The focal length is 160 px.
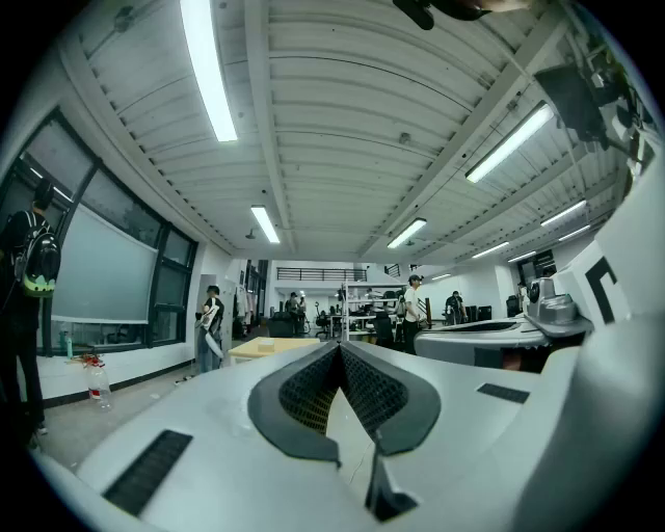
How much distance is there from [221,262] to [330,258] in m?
2.905

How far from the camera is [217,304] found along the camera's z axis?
211.6cm

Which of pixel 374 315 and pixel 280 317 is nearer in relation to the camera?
pixel 280 317

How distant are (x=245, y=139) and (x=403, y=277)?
4.643m

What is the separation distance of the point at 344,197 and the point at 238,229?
2.345m

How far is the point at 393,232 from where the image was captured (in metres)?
3.241

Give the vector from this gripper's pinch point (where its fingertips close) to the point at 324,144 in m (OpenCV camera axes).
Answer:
(-0.121, -1.325, 1.302)

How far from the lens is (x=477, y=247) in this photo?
3.787 metres

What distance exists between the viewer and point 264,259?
4175 millimetres

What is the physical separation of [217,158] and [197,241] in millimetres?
2278

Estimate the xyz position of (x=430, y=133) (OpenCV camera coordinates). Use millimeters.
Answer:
(975, -1356, 1174)

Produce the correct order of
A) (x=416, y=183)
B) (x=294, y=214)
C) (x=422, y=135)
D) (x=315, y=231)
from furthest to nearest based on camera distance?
(x=315, y=231), (x=294, y=214), (x=416, y=183), (x=422, y=135)

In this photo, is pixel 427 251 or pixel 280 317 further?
pixel 427 251

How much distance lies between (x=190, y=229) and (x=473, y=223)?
5682 mm

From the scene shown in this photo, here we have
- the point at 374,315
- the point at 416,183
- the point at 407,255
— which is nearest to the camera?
the point at 416,183

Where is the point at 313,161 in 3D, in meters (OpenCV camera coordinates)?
(-0.257, -1.210, 1.618)

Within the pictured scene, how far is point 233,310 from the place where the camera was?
3.778m

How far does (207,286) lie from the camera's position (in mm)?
2636

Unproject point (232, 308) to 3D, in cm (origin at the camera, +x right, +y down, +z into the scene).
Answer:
(-249.6, 103.1, 333.6)

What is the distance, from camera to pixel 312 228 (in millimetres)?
3094

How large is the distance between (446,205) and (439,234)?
1234 mm

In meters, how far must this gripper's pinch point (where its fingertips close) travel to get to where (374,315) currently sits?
3.995

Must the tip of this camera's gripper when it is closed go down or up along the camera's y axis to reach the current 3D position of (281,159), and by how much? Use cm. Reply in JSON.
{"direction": "up", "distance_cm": 127.4}

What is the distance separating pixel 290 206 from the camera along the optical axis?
7.927 feet

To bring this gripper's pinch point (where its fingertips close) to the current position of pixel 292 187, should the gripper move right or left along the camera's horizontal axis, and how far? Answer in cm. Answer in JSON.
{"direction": "left", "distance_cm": 60.4}

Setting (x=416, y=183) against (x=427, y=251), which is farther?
(x=427, y=251)

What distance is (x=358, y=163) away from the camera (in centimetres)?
165.3
